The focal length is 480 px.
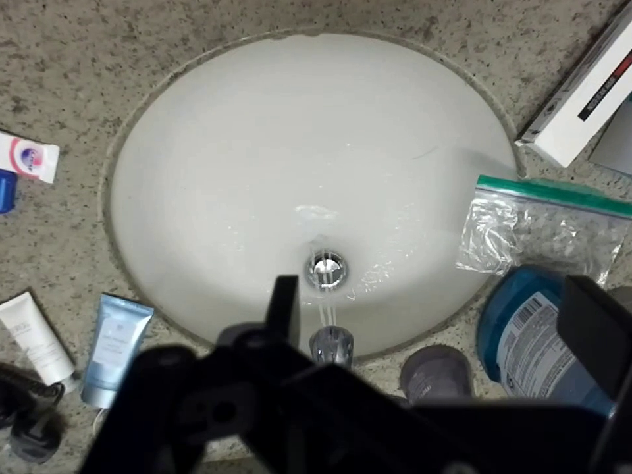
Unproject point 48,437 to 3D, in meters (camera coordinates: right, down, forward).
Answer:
(-0.275, 0.207, 0.510)

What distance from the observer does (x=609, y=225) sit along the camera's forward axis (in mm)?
492

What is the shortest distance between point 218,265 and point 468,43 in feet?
1.079

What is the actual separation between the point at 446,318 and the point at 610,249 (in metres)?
0.188

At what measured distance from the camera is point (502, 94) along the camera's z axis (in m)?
0.458

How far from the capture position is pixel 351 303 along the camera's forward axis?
52.2 centimetres

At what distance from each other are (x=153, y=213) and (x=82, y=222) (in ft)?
0.225

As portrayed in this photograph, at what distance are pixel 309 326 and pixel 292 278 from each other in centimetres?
38.6

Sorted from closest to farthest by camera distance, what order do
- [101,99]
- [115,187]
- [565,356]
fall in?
[565,356] < [101,99] < [115,187]

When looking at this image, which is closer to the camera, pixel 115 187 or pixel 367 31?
pixel 367 31

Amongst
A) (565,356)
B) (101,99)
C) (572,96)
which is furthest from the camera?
(101,99)

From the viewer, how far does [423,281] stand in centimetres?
51.4

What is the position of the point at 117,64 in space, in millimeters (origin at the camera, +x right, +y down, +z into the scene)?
(-179, -156, 445)

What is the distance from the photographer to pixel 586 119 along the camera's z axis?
42.5 cm

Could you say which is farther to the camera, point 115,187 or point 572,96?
point 115,187

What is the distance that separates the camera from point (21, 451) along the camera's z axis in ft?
1.681

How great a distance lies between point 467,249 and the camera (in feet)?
1.651

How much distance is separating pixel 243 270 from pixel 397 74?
0.250 meters

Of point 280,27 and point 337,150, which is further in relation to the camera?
point 337,150

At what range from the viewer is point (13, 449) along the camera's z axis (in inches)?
20.26

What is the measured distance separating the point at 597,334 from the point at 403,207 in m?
0.364

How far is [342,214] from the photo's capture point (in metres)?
0.494

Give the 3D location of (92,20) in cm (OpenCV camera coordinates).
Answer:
(-19.6, -19.0, 43.4)
